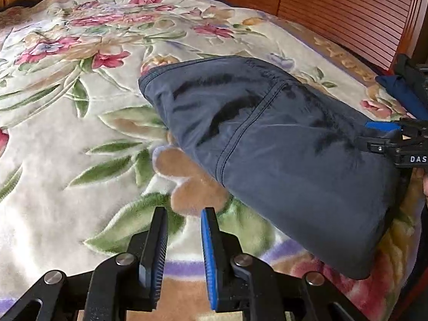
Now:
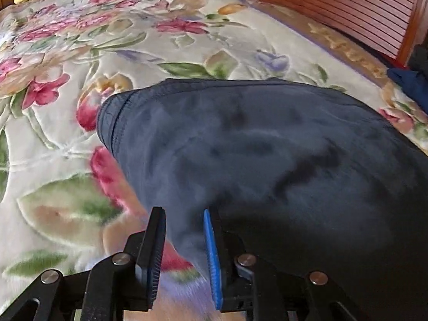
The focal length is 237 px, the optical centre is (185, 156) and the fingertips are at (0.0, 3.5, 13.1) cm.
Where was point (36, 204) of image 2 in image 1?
[116, 118]
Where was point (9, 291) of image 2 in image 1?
[93, 160]
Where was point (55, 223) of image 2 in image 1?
[131, 127]
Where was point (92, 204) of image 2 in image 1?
[159, 120]
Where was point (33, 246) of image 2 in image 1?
[115, 137]
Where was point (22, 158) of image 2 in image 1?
[100, 94]
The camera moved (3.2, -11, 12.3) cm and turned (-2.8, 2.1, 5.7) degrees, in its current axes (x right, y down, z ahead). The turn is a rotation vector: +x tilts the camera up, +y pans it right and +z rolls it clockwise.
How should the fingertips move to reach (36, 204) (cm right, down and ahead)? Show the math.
Same point in image 1: (116, 118)
Lens distortion: too large to triangulate
Estimated depth ~ 20.2 cm
Right of the camera ~ -15.1 cm
Down from the camera ~ 4.9 cm
From the fingertips = (right, down, depth) - fingertips = (-15.1, 4.9, 20.2) - (0.0, 3.5, 13.1) = (-15.1, 1.4, 7.1) cm
Is that point where the fingertips would close? no
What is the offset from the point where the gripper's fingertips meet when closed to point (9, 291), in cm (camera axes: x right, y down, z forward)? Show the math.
Same point in image 1: (93, 160)
Lens distortion: too large to triangulate
Estimated depth ~ 13.8 cm
Right of the camera ~ -15.4 cm
Down from the camera ~ 11.8 cm
From the fingertips = (right, down, depth) - fingertips = (-15.4, 11.8, 13.8) - (0.0, 3.5, 13.1) = (-15.4, 8.3, 0.7) cm
Is that point where the fingertips would close? no
